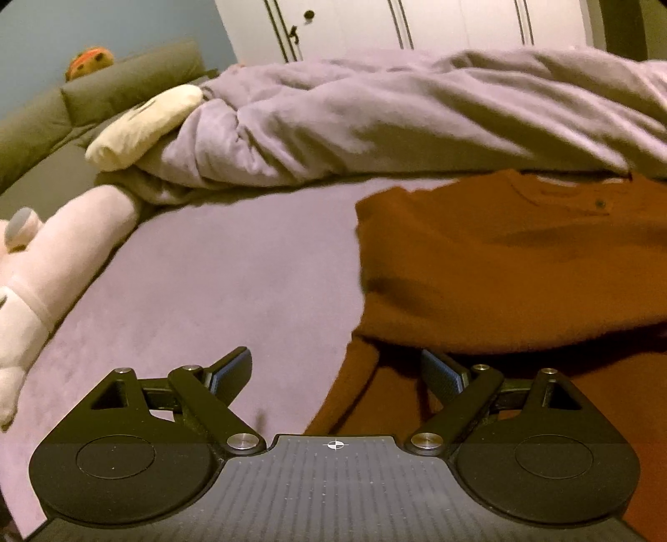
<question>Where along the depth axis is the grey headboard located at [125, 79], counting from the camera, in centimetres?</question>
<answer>88.7</answer>
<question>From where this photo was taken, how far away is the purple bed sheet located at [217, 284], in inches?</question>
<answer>12.0</answer>
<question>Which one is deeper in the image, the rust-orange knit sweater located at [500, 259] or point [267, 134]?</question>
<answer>point [267, 134]</answer>
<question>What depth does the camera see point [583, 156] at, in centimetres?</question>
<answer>25.1</answer>
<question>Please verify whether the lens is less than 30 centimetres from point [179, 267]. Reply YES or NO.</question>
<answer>NO</answer>
